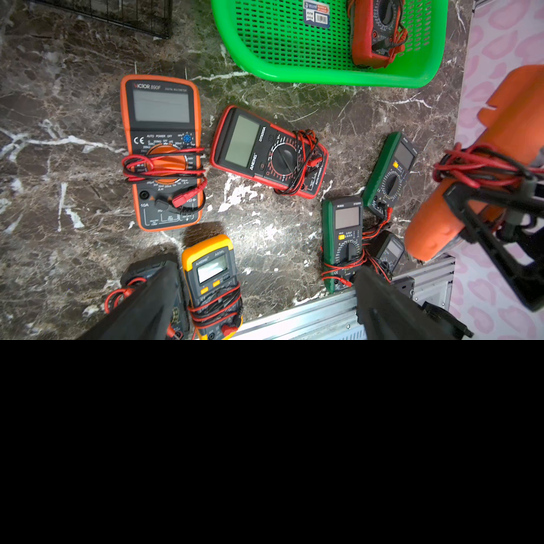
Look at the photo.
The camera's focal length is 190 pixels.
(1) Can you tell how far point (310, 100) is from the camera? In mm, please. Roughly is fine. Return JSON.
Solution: {"answer_mm": 336}
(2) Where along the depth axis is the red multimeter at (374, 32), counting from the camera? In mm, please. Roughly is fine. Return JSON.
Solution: {"answer_mm": 303}
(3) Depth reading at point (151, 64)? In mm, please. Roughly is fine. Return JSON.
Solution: {"answer_mm": 242}
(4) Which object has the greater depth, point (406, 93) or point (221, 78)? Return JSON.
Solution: {"answer": "point (406, 93)"}
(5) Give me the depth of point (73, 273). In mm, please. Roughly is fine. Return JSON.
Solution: {"answer_mm": 233}
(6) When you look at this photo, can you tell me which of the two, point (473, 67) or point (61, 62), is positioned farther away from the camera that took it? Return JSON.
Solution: {"answer": "point (473, 67)"}
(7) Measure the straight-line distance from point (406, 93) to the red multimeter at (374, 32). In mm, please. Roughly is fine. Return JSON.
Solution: {"answer_mm": 202}
